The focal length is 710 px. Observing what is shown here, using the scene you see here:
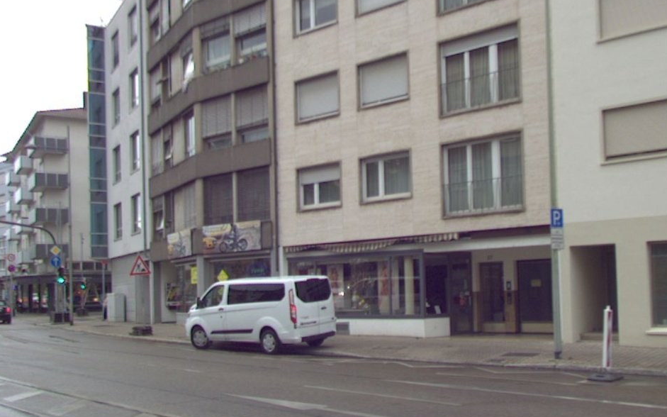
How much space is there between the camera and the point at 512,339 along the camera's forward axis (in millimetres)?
21437

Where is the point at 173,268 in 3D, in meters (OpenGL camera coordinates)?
(-7.48, -2.74, -32.88)

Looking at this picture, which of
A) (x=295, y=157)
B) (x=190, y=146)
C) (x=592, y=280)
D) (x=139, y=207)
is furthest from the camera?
(x=139, y=207)

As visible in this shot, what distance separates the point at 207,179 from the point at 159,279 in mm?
7437

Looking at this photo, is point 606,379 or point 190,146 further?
point 190,146

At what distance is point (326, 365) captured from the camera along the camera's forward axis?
1565cm

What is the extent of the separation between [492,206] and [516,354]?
461cm

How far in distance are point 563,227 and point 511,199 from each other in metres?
3.96

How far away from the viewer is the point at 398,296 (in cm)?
2209

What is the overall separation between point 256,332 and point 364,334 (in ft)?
14.7

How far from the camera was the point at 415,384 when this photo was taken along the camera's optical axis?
11703 mm

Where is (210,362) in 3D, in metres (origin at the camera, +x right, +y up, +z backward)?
(-2.94, -3.56, -16.61)

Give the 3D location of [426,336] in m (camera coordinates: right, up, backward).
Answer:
(2.74, -3.69, -20.72)

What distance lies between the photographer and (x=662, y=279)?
16.6m

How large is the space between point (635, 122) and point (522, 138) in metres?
2.88

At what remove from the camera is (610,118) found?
17.6 m

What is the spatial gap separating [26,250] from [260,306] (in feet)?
189

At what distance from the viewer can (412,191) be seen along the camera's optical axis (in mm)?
21081

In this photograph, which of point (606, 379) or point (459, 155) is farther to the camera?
point (459, 155)

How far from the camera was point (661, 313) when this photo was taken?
16.6 m

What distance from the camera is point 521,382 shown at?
12182 millimetres

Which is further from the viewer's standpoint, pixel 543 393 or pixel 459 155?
pixel 459 155

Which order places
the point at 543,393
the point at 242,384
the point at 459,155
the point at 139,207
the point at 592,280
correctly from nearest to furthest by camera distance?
the point at 543,393 → the point at 242,384 → the point at 592,280 → the point at 459,155 → the point at 139,207
